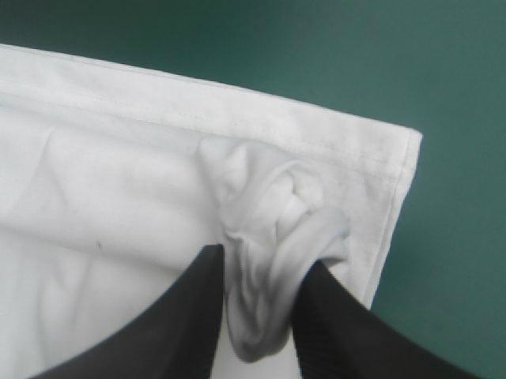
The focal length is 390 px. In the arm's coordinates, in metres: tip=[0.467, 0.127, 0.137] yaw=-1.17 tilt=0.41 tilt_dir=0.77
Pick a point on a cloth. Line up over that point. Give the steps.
Cloth: pixel (111, 204)
Spot straight below the gripper: (256, 273)
Offset right in the picture ≈ -0.073 m
Offset up in the picture ≈ 0.017 m
Picture right, in the arm's axes = (cos(yaw), sin(yaw)) = (cos(-1.17), sin(-1.17)) = (0.390, -0.921)
Picture up, in the arm's axes = (-sin(yaw), cos(yaw)) = (0.921, 0.390)
Move = offset right × picture right + offset up × picture up = -0.073 × (0.390, -0.921) + 0.017 × (0.921, 0.390) = (-0.013, 0.074) m
Target = tip + move = (0.467, 0.127) + (-0.013, 0.074) = (0.454, 0.201) m
Length of the move = √((-0.013)² + 0.074²) = 0.075 m
Already lined up (within 0.02 m)? 0.075 ≥ 0.02, so no
